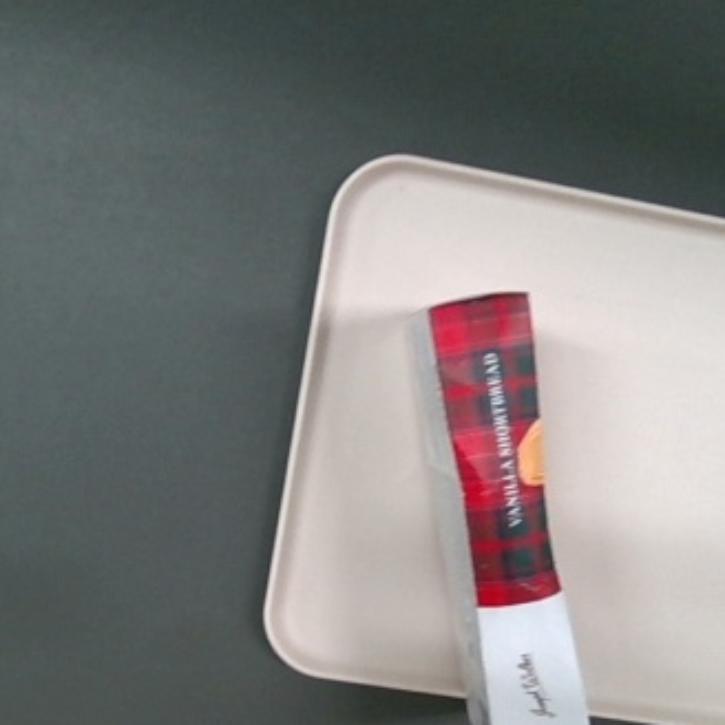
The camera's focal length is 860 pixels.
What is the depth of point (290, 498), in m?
0.436
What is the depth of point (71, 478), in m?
0.431
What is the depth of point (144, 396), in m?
0.427
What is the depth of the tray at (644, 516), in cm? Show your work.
True size: about 26.5 cm
Opposite edges: (606, 717), (702, 218)
Size in the image = sqrt((702 - 606)^2 + (717 - 218)^2) = 508 px
Distance = focal length * true size / size in the image = 860 * 26.5 / 508 = 44.9 cm
